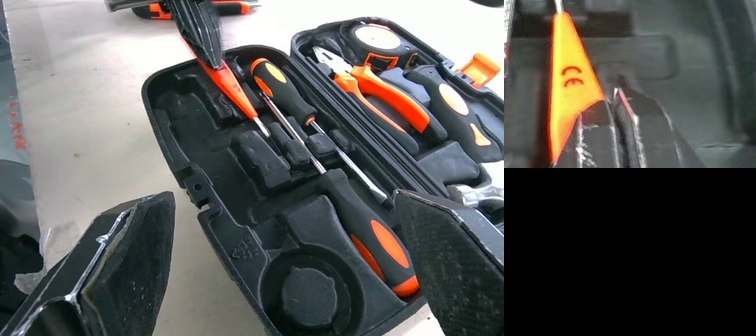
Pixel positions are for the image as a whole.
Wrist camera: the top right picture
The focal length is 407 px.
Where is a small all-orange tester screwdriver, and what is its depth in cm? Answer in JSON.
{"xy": [569, 78], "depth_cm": 10.6}
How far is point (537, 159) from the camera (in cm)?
11.3
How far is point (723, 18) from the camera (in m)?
0.145
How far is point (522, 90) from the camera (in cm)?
12.5
